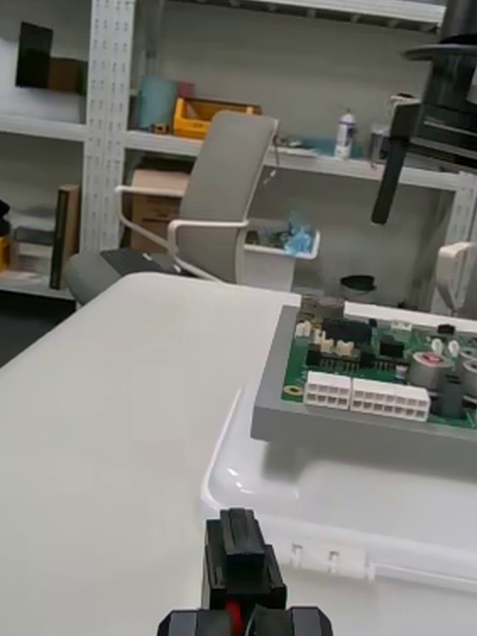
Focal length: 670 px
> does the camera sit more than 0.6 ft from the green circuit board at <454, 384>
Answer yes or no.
Yes
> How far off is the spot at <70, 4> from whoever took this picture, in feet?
8.8
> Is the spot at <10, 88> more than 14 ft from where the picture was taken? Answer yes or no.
No
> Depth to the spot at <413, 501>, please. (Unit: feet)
0.9
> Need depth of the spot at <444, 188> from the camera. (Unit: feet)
9.0
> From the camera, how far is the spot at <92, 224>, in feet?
8.7
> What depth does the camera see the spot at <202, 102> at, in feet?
8.6
